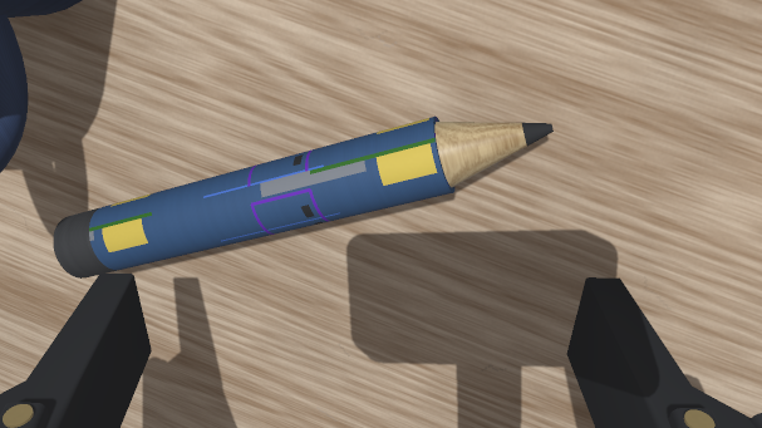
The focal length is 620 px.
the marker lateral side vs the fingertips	left
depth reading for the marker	147 mm
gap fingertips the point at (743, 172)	93 mm
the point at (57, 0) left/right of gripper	left
